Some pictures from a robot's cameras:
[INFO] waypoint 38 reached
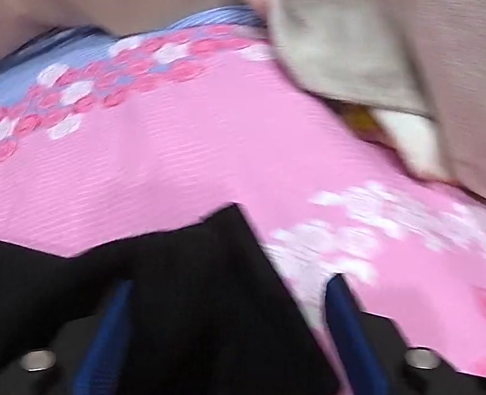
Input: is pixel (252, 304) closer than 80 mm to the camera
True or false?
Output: False
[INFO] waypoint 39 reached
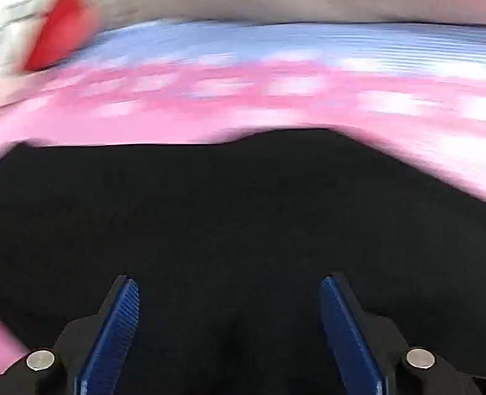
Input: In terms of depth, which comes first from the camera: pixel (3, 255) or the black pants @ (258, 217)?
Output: black pants @ (258, 217)
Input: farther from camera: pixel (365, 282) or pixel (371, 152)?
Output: pixel (371, 152)
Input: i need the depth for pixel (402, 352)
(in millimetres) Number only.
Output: 79
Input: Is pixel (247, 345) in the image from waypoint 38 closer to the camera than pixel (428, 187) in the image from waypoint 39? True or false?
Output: True
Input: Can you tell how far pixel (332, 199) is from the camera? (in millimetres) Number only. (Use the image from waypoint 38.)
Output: 223
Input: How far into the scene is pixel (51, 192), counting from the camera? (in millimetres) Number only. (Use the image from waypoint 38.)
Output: 260
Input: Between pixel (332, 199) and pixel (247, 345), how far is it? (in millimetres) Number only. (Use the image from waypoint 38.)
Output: 101
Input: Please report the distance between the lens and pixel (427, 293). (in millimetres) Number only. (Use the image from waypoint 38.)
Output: 173
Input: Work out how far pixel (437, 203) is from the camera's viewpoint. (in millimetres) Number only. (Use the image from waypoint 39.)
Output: 213
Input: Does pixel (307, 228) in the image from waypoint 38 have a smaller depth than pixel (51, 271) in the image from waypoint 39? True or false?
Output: True
